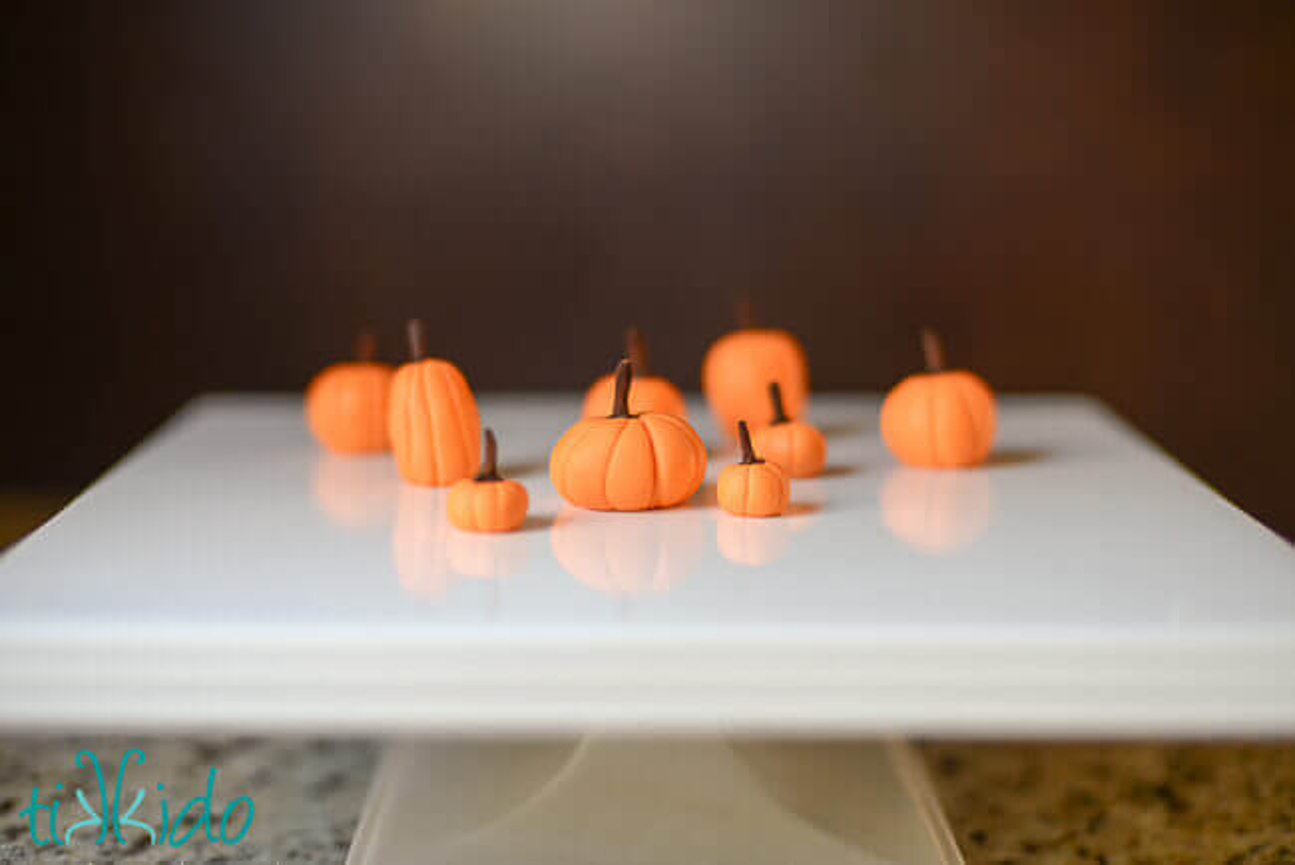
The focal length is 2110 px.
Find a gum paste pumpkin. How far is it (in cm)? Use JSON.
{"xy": [628, 457], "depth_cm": 41.3}
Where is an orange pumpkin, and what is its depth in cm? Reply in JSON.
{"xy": [433, 419], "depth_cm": 43.5}
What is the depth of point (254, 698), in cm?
35.1
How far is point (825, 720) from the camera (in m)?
0.350
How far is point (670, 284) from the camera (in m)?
0.550
